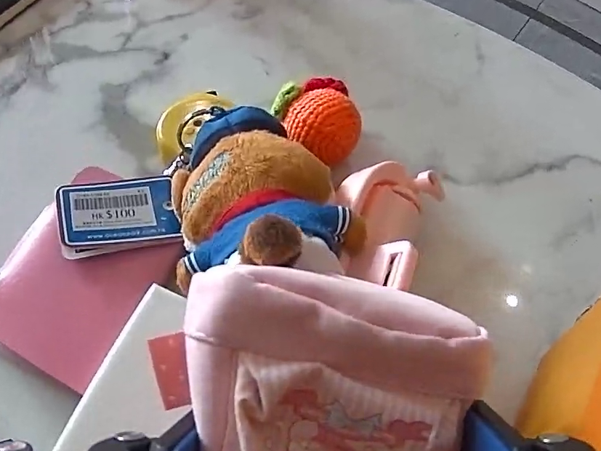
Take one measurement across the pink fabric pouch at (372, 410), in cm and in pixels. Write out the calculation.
Physical size ≈ 5.9 cm
Edge pixels: (193, 417), (469, 407)
Size in pixels = √((469 - 193)² + (417 - 407)²) = 276 px
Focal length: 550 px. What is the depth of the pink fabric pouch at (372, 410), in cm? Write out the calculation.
Distance = focal length × physical size / size in pixels = 550 × 5.9 / 276 = 11.8 cm
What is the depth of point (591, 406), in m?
0.155
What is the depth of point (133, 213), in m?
0.236
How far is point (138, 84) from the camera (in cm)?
31.5
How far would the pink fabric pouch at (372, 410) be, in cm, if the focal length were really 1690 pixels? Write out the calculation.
Distance = focal length × physical size / size in pixels = 1690 × 5.9 / 276 = 36.1 cm
